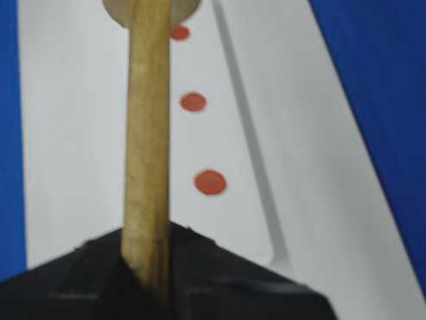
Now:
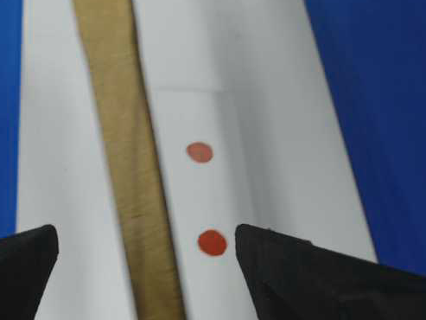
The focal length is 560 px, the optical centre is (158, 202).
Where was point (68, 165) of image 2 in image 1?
[59, 65]
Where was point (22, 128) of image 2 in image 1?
[17, 40]
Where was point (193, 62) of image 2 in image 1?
out of view
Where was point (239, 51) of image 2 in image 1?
out of view
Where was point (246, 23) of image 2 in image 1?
out of view
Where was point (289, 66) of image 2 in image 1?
out of view
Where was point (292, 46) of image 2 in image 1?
out of view
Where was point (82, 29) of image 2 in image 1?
out of view
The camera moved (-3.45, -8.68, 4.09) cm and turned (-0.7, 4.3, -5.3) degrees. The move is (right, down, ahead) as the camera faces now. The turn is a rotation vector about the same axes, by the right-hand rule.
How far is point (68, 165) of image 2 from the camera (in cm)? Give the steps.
Same point in image 1: (59, 65)
Lens distortion: small
With the camera's turn undone = (59, 65) rotated by (0.7, -4.3, 5.3) degrees = (28, 45)
Parallax in y = 45 − 165 = -120 px
Pixels from centre = 45 − 202 = -157 px
Depth = (focal length × move down − pixels from centre × move ahead) ÷ parallax = (560 × (-8.68) − (-157) × 4.09) ÷ (-120) = (-4860.8 − (-642.13)) ÷ (-120) = -4218.67 ÷ (-120) = 35.2 cm
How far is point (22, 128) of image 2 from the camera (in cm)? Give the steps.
Same point in image 1: (17, 40)
Lens distortion: small
With the camera's turn undone = (17, 40) rotated by (0.7, -4.3, 5.3) degrees = (-13, 14)
Parallax in y = 14 − 128 = -114 px
Pixels from centre = 14 − 202 = -188 px
Depth = (focal length × move down − pixels from centre × move ahead) ÷ parallax = (560 × (-8.68) − (-188) × 4.09) ÷ (-114) = (-4860.8 − (-768.92)) ÷ (-114) = -4091.88 ÷ (-114) = 35.9 cm
